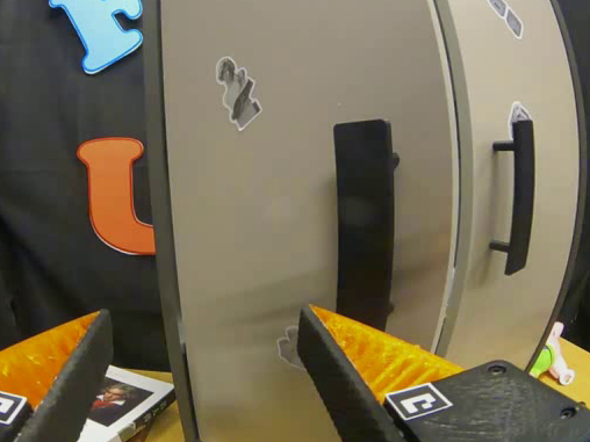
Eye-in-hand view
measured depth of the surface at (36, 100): 0.70 meters.
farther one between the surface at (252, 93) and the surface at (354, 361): The surface at (252, 93).
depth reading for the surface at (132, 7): 0.71 meters.
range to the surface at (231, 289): 0.32 meters.
